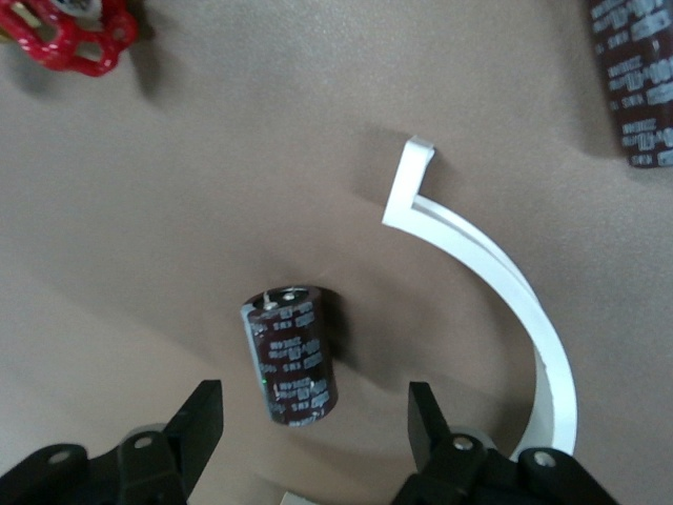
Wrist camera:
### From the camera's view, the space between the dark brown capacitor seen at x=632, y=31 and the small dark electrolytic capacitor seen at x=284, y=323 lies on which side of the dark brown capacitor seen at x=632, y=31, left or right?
left

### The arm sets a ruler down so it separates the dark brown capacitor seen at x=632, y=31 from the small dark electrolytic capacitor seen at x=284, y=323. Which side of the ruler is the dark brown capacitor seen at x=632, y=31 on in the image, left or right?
right

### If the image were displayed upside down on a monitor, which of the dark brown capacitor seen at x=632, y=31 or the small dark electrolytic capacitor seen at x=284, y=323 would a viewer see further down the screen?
the dark brown capacitor

